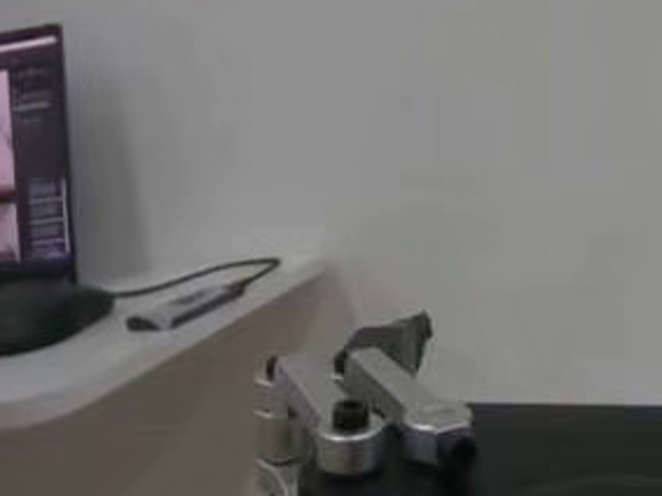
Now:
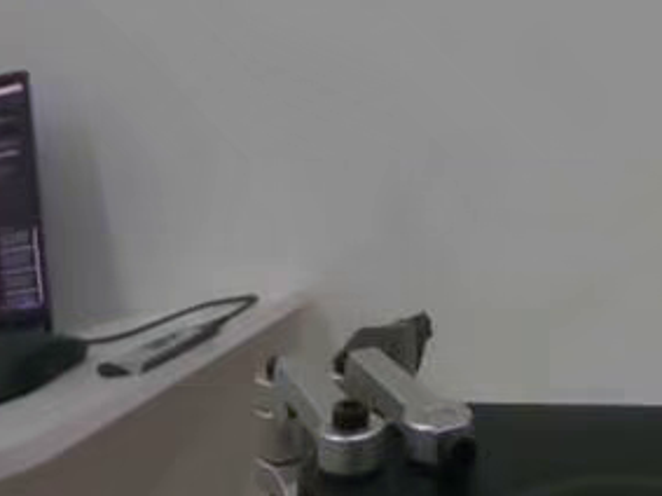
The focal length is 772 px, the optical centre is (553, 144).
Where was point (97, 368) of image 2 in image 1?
[125, 321]
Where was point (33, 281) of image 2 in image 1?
[61, 232]
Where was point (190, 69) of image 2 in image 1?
[221, 30]
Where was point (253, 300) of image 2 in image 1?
[276, 263]
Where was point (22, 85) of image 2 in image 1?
[55, 37]
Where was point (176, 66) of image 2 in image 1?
[207, 27]
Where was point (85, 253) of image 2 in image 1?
[110, 207]
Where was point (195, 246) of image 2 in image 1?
[219, 206]
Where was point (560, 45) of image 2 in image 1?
[591, 26]
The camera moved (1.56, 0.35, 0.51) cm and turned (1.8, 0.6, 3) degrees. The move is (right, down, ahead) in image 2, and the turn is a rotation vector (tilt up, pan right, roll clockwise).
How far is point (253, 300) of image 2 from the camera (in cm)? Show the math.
In image 1: (276, 263)
Lens distortion: small
Corrected for the turn = (276, 263) rotated by (-1.8, -0.6, -3) degrees = (273, 303)
Shift in x = 273 − 253 = 20 px
Pixels from centre = 273 − 553 = -280 px
Depth = (focal length × move right − pixels from centre × move ahead) ÷ shift = (772 × 1.56 − (-280) × 0.51) ÷ 20 = (1204.32 − (-142.8)) ÷ 20 = 1347.12 ÷ 20 = 67.4 cm
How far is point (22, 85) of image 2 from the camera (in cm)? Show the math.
In image 1: (55, 37)
Lens distortion: too large to triangulate
Estimated depth ≈ 71.9 cm
